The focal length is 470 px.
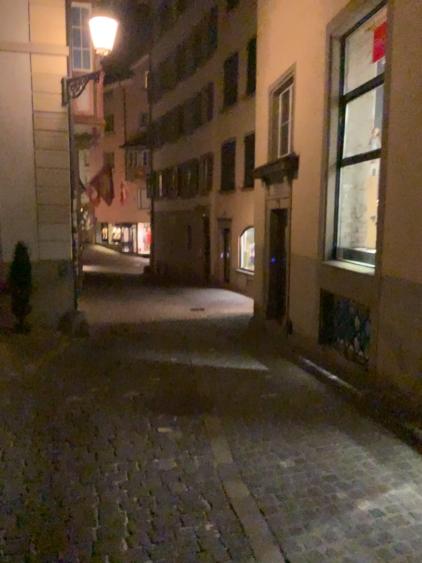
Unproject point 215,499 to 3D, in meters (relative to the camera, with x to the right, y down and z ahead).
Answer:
(0.03, 1.42, 2.98)

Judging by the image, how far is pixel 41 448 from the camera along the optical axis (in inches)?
142

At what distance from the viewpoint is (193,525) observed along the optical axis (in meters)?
2.67

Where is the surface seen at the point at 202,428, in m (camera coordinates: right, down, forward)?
(-0.07, 1.35, 4.12)

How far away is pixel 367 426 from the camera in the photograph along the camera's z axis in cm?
409

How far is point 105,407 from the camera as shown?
182 inches

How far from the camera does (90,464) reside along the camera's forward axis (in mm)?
3369

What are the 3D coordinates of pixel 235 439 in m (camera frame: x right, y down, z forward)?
(0.21, 1.36, 3.87)

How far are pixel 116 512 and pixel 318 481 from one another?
134cm

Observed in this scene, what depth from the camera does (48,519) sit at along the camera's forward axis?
2684 millimetres

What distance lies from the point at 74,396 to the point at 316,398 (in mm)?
2524

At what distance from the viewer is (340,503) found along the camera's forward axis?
2891mm

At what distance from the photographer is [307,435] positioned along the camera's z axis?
391cm

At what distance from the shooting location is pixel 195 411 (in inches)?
180
